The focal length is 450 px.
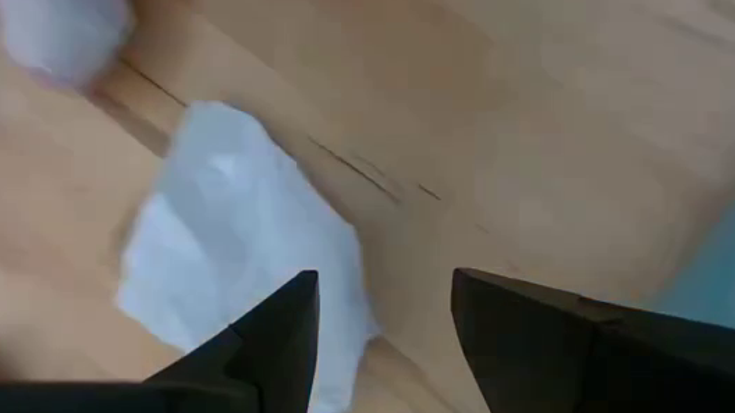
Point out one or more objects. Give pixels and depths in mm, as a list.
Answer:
- flat white scrap (237, 256): 139 mm

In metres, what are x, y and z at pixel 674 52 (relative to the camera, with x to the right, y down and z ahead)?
(0.081, -0.041, 0.124)

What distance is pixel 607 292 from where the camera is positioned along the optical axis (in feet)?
0.418

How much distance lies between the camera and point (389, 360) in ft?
0.440

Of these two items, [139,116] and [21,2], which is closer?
[21,2]

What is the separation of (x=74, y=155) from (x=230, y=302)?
7.3 centimetres

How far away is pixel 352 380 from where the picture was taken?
0.135m

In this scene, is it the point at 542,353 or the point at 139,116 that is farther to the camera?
the point at 139,116

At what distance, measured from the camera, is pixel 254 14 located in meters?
0.138

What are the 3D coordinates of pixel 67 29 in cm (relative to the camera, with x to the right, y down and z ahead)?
(-8.1, -4.8, 11.7)

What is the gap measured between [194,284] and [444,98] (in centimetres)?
9.6

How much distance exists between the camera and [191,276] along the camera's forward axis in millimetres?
140

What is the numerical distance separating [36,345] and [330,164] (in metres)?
0.119

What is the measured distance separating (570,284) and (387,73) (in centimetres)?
8.0

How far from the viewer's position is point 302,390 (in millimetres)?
86

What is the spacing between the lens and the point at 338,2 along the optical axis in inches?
5.32

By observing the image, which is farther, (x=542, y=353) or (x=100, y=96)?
(x=100, y=96)

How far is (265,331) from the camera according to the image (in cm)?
7.2
